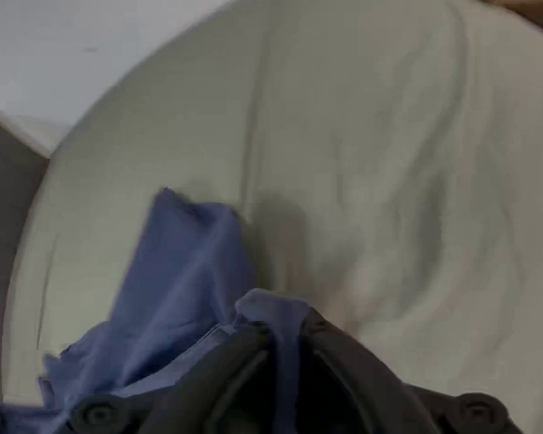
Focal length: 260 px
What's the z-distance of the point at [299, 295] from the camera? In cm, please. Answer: Around 18.3 centimeters
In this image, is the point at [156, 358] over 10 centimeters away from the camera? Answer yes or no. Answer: Yes
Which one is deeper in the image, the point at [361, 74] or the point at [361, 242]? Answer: The point at [361, 74]
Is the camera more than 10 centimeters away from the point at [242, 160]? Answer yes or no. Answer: Yes
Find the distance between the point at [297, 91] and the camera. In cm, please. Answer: Around 27.7 centimeters
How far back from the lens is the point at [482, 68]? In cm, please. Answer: Around 18.4 centimeters
